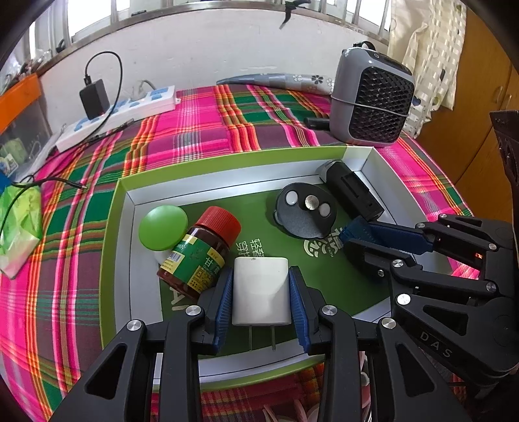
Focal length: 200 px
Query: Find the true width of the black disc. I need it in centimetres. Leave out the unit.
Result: 4.7
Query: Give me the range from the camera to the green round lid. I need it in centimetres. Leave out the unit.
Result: 11.0
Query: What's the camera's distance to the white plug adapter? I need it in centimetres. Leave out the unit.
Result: 10.4
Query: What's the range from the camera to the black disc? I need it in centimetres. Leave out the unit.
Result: 14.0
